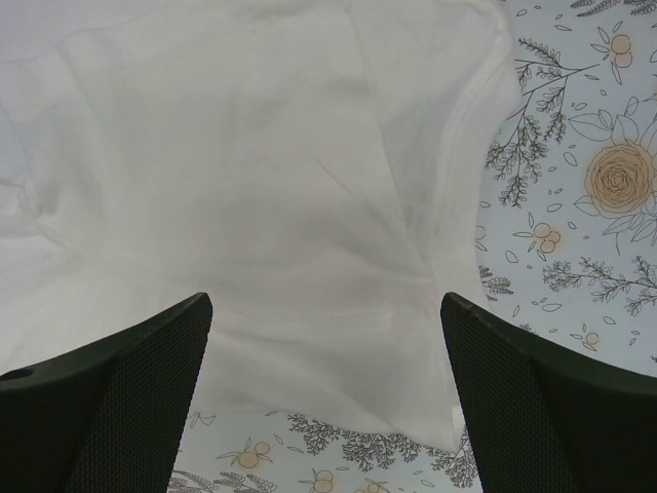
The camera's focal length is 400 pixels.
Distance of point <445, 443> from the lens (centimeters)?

I'd say 23.9 centimeters.

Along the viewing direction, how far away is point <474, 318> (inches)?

4.6 inches or so.

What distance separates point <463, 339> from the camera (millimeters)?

Roughly 125 millimeters from the viewpoint.

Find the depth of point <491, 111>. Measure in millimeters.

Roughly 217 millimeters from the viewpoint.

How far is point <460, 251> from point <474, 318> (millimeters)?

About 116 millimeters, straight-line.

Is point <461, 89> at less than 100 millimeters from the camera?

No.

